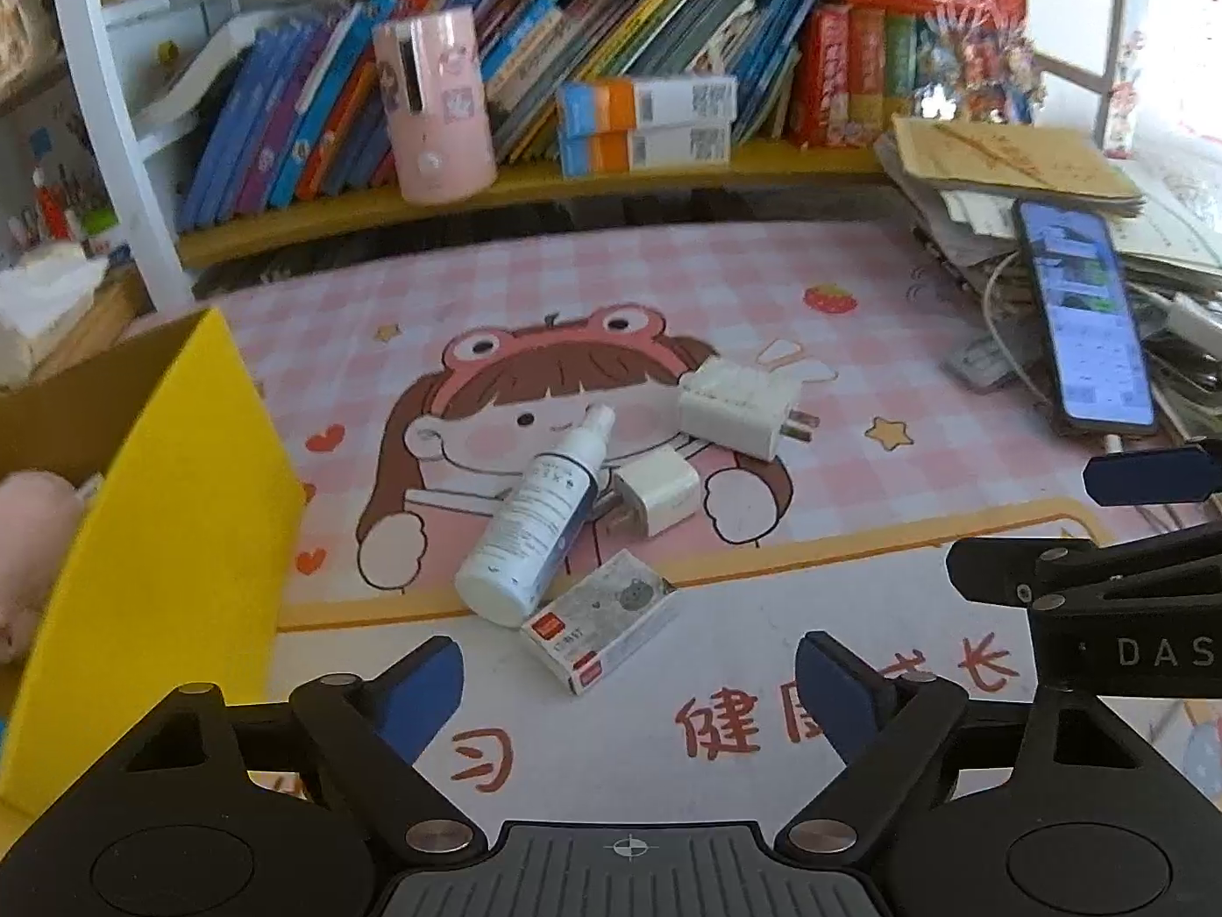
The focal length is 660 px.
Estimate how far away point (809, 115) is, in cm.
53.0
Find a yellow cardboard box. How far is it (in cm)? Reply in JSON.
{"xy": [167, 514], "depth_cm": 18.4}
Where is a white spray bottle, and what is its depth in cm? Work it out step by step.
Pixel: (536, 514)
Edges: (511, 490), (578, 533)
Size in the image = sqrt((578 - 511)**2 + (533 - 490)**2) = 80 px
True size ~ 3.2 cm
Distance from the camera = focal length * true size / size in the image = 660 * 3.2 / 80 = 26.4 cm
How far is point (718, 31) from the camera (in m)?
0.472
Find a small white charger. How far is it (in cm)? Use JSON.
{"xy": [658, 492], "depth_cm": 27.0}
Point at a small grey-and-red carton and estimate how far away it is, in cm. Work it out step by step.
Pixel: (601, 619)
Edges: (576, 585), (631, 654)
Size in the image = sqrt((631 - 576)**2 + (654 - 585)**2) = 88 px
True size ~ 3.4 cm
Distance from the camera = focal length * true size / size in the image = 660 * 3.4 / 88 = 25.5 cm
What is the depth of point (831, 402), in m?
0.344
